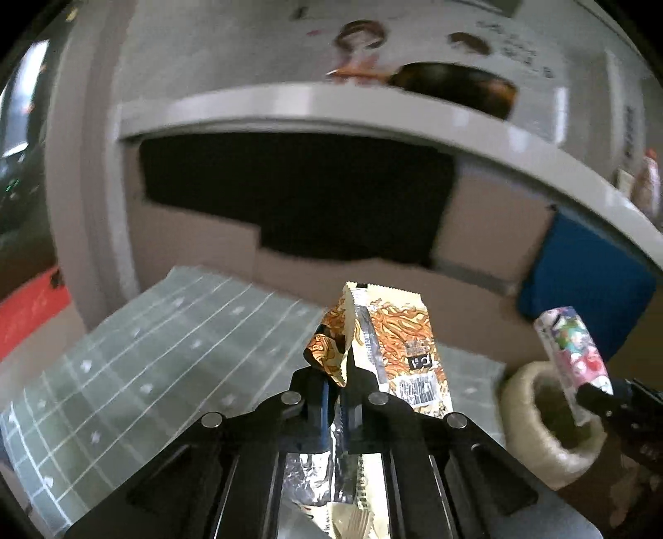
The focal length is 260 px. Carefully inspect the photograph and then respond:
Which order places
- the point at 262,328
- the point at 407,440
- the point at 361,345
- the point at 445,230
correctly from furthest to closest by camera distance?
the point at 262,328
the point at 445,230
the point at 361,345
the point at 407,440

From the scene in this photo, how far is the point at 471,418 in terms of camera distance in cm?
26.2

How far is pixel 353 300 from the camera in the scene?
141 mm

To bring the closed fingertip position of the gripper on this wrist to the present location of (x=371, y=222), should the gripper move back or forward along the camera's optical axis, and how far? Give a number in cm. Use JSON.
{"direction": "forward", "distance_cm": 21.0}

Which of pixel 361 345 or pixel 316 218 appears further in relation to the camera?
pixel 316 218

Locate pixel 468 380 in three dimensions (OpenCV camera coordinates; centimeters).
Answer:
(20.4, 15.1, 32.3)

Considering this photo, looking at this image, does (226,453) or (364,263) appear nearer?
(226,453)

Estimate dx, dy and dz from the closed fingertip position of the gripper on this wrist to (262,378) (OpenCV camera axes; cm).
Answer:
(-8.4, 8.3, 15.3)

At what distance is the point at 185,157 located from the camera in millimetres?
389

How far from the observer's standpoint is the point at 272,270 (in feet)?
1.46

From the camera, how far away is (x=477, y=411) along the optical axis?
0.891 ft

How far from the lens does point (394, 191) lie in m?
0.31

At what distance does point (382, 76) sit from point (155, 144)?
0.58 m

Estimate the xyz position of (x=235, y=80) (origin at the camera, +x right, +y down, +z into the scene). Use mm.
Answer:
(-380, -785, 719)

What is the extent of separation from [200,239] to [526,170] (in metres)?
0.57

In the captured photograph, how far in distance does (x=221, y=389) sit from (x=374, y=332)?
0.21 m

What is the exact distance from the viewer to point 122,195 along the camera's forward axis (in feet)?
1.67

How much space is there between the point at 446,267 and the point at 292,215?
0.25 m

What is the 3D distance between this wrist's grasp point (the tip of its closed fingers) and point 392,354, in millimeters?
36

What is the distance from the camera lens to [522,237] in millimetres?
285

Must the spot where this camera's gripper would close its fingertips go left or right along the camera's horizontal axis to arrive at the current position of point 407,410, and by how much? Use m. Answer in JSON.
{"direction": "right", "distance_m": 0.025}

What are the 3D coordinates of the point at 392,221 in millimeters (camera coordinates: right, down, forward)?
(81, -79, 330)

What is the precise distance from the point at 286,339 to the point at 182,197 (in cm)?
36.4

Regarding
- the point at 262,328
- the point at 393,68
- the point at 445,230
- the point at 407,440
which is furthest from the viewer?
the point at 393,68

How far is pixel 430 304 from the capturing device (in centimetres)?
37.7

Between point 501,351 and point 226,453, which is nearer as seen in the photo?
point 226,453

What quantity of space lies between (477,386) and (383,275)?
22.8 centimetres
